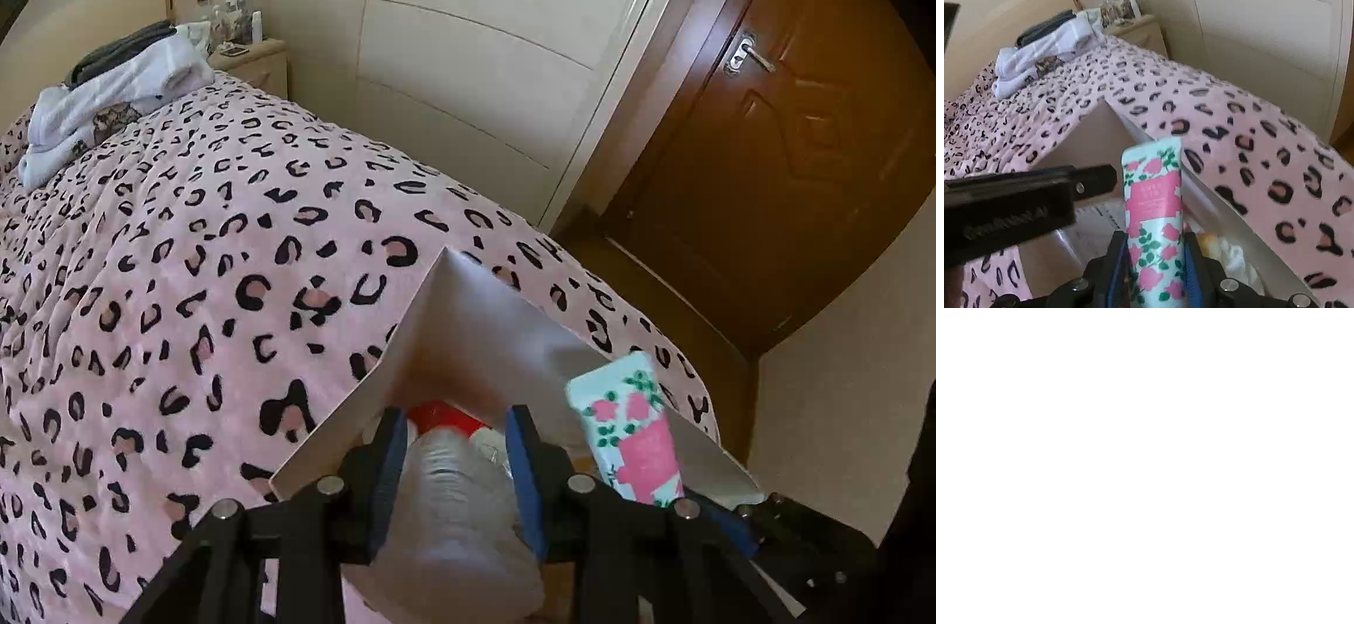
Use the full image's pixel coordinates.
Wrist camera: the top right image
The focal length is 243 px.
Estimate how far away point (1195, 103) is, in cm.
41.2
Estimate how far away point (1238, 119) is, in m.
0.364
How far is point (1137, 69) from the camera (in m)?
0.609
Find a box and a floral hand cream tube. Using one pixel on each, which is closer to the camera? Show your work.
Box: pixel (1094, 134), depth: about 19.2 cm
Floral hand cream tube: pixel (1155, 220), depth: about 11.3 cm
Depths: 11.3 < 19.2
Answer: floral hand cream tube
